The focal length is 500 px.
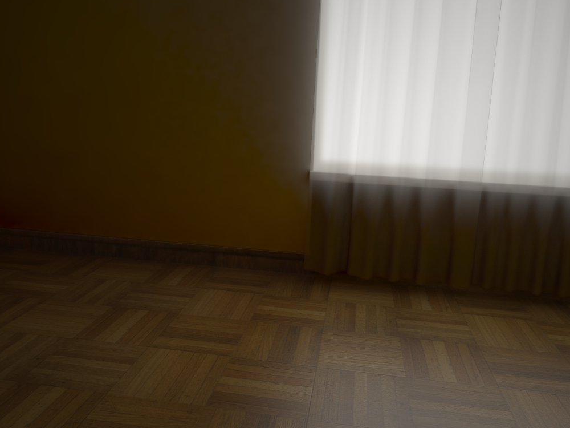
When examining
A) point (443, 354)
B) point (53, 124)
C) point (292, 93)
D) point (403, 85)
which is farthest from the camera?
point (53, 124)

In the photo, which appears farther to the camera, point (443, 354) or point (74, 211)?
point (74, 211)

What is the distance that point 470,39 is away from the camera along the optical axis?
1.97 m

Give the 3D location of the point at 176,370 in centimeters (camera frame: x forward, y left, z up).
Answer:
(149, 31, -44)

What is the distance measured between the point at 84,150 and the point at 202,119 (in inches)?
23.9

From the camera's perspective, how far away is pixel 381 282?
228 centimetres

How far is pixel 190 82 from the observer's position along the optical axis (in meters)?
2.24

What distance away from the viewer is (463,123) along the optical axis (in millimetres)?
2034

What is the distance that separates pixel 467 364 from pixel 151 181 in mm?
1542

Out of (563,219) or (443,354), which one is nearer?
(443,354)

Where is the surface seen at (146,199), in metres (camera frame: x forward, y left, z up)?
(2.39, 0.66, 0.07)

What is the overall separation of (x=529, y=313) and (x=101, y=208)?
6.33 feet

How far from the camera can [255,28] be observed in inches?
84.6

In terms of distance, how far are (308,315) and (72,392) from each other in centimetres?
84

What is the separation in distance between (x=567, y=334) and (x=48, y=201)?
2305 millimetres

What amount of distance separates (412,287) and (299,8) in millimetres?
1306

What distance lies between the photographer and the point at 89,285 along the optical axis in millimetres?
2099

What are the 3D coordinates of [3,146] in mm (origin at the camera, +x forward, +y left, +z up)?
(2444, 1376, 327)

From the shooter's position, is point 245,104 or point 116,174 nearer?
point 245,104

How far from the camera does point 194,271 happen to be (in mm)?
2309

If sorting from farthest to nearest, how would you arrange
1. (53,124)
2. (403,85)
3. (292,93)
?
1. (53,124)
2. (292,93)
3. (403,85)

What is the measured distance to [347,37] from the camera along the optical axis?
2.00 metres

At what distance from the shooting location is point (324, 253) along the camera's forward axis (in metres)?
2.20
